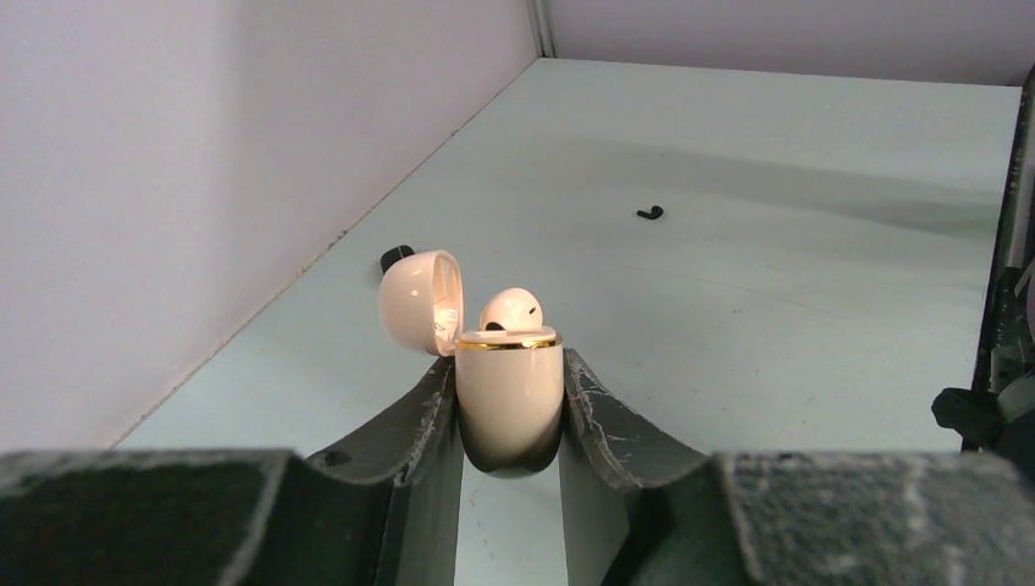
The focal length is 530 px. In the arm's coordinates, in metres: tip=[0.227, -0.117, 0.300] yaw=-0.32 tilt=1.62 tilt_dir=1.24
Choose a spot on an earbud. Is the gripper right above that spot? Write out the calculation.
Earbud: pixel (512, 311)
Spot straight below the gripper: (515, 360)
Offset right in the picture ≈ 0.006 m
Offset up in the picture ≈ -0.005 m (measured parallel to the ground, though from here the point appears above the landing spot)
Picture right, in the arm's axes = (cos(yaw), sin(yaw)) = (cos(-0.32), sin(-0.32)) = (0.949, -0.315)
Picture up, in the arm's axes = (-sin(yaw), cos(yaw)) = (0.315, 0.949)
Move = offset right · picture right + offset up · picture up = 0.006 · (0.949, -0.315) + (-0.005) · (0.315, 0.949) = (0.004, -0.007) m
New position = tip + move = (0.227, -0.117) + (0.004, -0.007) = (0.231, -0.124) m
Length of the move = √(0.004² + (-0.007)²) = 0.008 m
Lined up (within 0.02 m)? 0.008 < 0.02, so yes
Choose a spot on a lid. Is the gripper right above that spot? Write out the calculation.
Lid: pixel (421, 287)
Spot straight below the gripper: (515, 360)
Offset right in the picture ≈ -0.006 m
Offset up in the picture ≈ -0.016 m (measured parallel to the ground, though from here the point appears above the landing spot)
Picture right, in the arm's axes = (cos(yaw), sin(yaw)) = (cos(-0.32), sin(-0.32)) = (0.949, -0.315)
Picture up, in the arm's axes = (-sin(yaw), cos(yaw)) = (0.315, 0.949)
Move = offset right · picture right + offset up · picture up = -0.006 · (0.949, -0.315) + (-0.016) · (0.315, 0.949) = (-0.011, -0.013) m
New position = tip + move = (0.227, -0.117) + (-0.011, -0.013) = (0.216, -0.130) m
Length of the move = √((-0.011)² + (-0.013)²) = 0.017 m
Lined up (within 0.02 m)? 0.017 < 0.02, so yes
